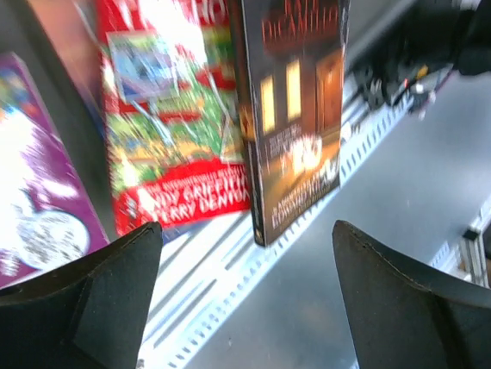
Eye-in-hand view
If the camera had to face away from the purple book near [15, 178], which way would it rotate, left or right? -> Right
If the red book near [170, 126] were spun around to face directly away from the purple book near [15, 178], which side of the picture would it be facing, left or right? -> Right
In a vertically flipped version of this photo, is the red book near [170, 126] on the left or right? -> Left
